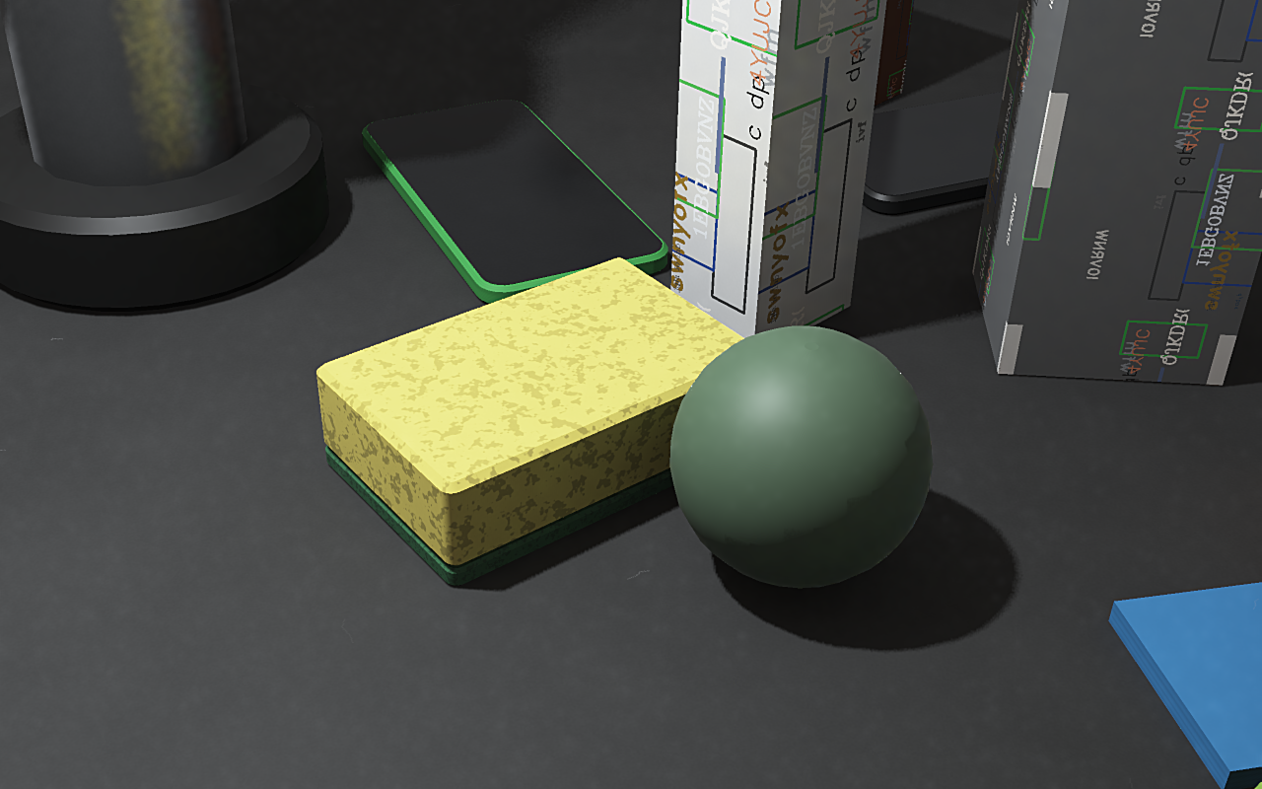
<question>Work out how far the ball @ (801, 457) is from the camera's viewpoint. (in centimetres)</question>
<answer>approximately 35.3 cm</answer>
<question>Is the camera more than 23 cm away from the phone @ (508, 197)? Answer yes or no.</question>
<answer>yes</answer>
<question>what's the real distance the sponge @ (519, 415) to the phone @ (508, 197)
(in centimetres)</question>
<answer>approximately 17.7 cm</answer>
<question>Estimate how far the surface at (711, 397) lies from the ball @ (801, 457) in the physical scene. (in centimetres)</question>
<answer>approximately 2.9 cm</answer>
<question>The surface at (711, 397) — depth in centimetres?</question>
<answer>approximately 36.8 cm</answer>
